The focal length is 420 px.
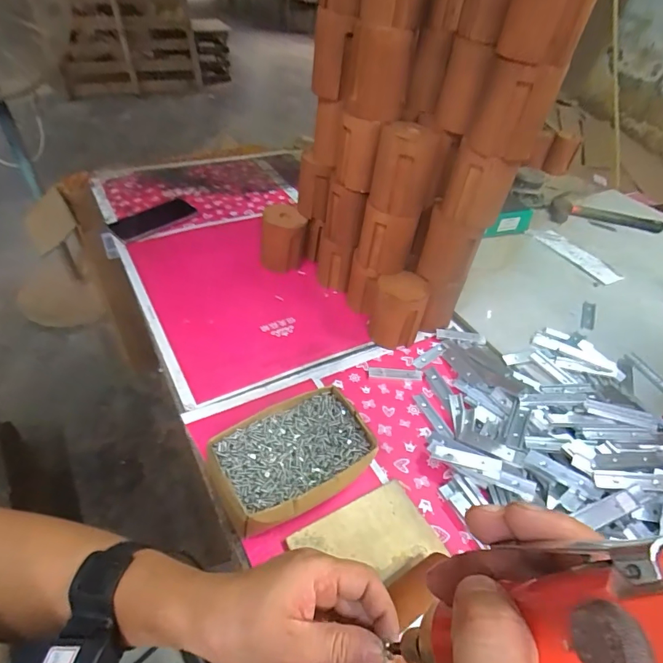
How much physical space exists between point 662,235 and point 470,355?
62.6 cm

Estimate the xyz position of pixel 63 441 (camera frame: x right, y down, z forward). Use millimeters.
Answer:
(-750, 308, 1181)

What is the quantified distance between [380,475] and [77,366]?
1.240 m

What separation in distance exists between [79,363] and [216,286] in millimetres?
929

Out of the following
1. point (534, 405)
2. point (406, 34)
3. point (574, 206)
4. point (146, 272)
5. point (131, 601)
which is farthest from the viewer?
point (574, 206)

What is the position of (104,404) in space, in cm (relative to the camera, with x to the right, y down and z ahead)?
(-68.6, 22.0, 127.6)

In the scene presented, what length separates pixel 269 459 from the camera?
459 mm

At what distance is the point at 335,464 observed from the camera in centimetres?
46.7

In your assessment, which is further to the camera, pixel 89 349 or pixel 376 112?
pixel 89 349

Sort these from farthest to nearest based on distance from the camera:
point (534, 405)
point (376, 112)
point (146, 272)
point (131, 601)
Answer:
point (146, 272)
point (376, 112)
point (534, 405)
point (131, 601)

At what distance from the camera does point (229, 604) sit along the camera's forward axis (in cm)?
28.0

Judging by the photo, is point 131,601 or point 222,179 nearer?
point 131,601

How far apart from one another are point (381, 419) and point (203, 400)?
237mm

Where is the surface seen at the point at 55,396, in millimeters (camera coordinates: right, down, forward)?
(-836, 197, 1278)

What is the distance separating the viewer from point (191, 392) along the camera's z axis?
22.03 inches

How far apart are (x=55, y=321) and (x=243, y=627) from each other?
4.973 ft

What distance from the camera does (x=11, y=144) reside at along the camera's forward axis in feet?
3.916

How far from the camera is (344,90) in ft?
2.078

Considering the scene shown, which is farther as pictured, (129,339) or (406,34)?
(129,339)

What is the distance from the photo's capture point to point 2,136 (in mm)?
1183

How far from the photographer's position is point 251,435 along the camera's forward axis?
47.5 cm

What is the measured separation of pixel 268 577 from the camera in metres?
0.287

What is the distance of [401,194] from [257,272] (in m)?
0.313
